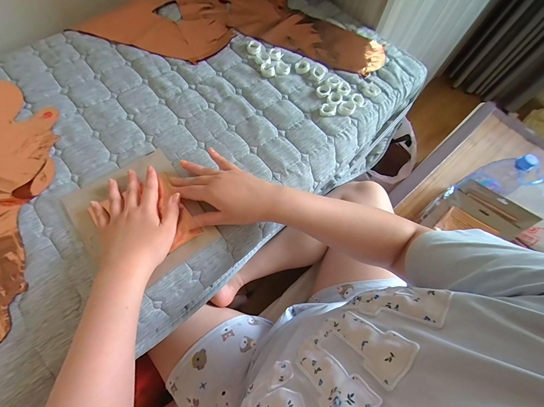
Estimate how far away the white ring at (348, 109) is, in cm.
48.6
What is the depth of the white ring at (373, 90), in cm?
50.7
